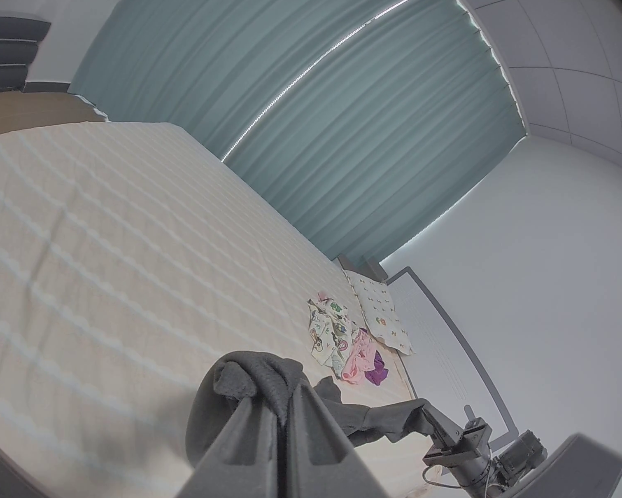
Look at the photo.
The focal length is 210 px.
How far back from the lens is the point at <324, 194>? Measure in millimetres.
1765
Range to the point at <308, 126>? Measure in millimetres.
1493
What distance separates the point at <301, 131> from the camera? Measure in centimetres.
150.3
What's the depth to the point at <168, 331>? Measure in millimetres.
289
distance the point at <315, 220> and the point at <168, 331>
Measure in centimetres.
164.6
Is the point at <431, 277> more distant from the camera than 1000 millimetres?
yep
